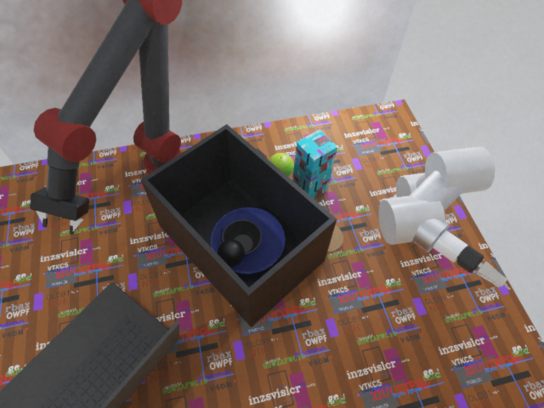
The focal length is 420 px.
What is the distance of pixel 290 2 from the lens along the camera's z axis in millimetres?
1193

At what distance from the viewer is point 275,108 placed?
153.1 centimetres

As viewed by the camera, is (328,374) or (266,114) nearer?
(328,374)

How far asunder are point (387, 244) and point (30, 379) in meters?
0.920

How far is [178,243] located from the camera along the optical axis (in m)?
1.099

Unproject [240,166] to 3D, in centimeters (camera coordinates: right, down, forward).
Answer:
(-8.6, -10.2, 114.8)

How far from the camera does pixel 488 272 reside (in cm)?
79.3

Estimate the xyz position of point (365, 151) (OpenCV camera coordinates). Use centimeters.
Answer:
(29.4, -16.3, 132.5)

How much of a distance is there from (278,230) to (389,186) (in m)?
0.375

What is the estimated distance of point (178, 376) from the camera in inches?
37.89

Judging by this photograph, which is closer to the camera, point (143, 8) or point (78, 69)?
point (143, 8)

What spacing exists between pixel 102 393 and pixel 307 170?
2.331 feet

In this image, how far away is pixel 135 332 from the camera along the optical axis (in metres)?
1.000

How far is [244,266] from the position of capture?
109.6 centimetres

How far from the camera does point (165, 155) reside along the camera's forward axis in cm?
117.1

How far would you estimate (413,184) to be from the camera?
1059 mm

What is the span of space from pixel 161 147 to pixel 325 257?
530 millimetres

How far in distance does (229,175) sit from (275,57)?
1.376 feet

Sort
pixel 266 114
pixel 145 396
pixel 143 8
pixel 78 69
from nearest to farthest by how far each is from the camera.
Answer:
pixel 143 8 < pixel 145 396 < pixel 78 69 < pixel 266 114

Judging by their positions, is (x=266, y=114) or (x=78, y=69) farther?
(x=266, y=114)

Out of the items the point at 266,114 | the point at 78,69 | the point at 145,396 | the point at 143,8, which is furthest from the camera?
the point at 266,114

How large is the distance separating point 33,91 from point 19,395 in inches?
32.33

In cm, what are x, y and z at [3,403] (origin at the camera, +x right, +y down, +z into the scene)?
(-57.9, 43.0, 91.5)
